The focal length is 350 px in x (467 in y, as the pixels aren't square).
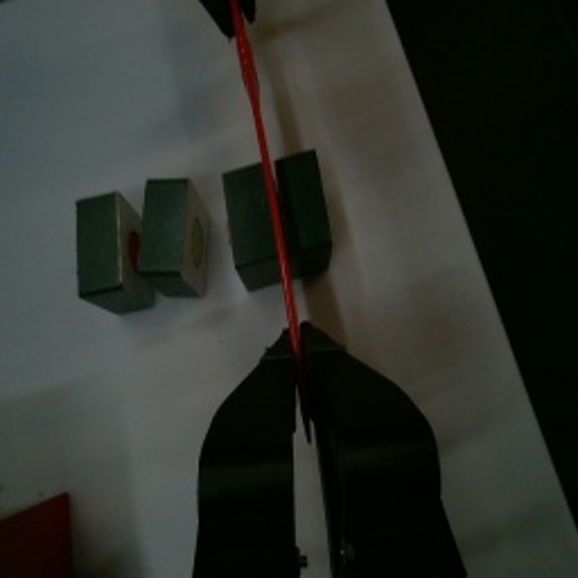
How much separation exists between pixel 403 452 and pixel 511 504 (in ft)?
0.387

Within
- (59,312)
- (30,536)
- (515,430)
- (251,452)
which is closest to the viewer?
(251,452)

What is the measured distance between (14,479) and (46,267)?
0.080 meters

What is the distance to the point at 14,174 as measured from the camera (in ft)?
0.641

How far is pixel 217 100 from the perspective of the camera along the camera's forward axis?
20.0 cm

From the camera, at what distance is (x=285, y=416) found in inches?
3.23

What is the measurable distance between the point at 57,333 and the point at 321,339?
0.471 feet

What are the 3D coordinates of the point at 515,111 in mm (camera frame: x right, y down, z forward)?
(124, -74, 190)

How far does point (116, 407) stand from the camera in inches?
6.70

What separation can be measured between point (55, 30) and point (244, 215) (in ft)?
0.551

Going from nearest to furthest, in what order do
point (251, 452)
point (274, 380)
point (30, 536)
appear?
point (251, 452)
point (274, 380)
point (30, 536)

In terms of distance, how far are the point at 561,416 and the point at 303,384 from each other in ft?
0.418

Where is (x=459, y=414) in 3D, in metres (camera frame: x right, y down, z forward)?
(0.079, 0.043, 0.161)

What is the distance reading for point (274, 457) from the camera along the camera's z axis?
0.236 feet

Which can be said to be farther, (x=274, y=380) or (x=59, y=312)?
(x=59, y=312)

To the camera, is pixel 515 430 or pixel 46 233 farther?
pixel 46 233

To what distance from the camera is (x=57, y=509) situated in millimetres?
154

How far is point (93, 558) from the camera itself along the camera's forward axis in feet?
0.516

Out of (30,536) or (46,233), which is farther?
(46,233)

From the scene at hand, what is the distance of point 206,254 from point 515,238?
0.523 feet

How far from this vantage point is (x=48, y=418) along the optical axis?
17.0cm

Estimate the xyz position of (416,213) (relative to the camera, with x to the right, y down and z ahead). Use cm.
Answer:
(6.6, -3.0, 18.2)

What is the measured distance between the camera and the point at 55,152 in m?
0.197
